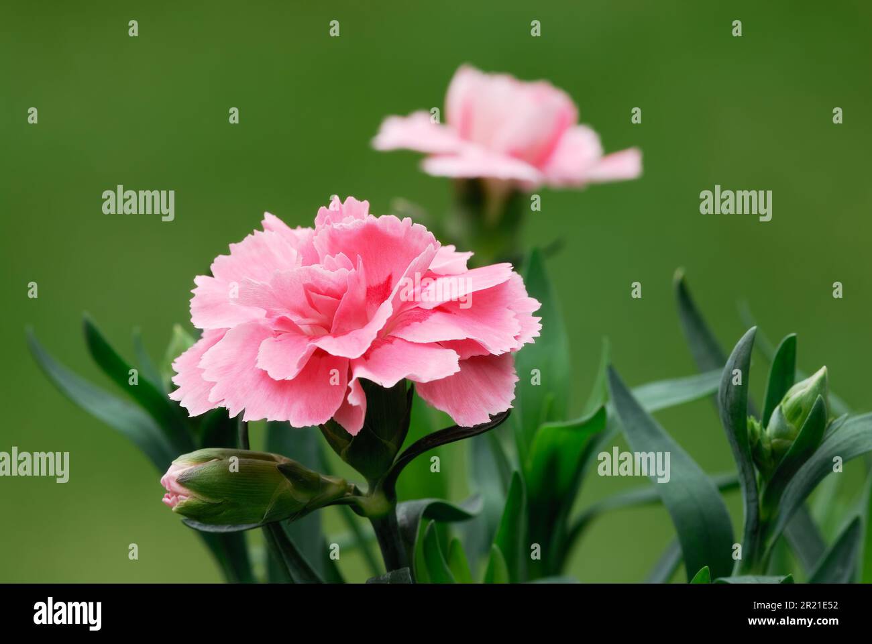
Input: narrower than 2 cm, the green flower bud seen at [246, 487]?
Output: Yes.
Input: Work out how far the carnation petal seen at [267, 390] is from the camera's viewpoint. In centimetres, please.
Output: About 18.6 cm.
